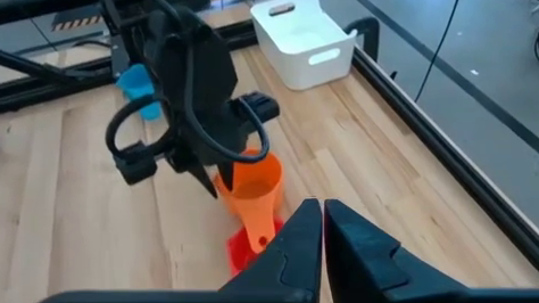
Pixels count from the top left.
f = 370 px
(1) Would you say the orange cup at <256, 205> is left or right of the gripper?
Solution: left
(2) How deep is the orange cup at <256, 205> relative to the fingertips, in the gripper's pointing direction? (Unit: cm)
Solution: 28.0
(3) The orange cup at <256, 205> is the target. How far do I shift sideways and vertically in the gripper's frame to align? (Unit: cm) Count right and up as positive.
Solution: [-5.0, -15.4]
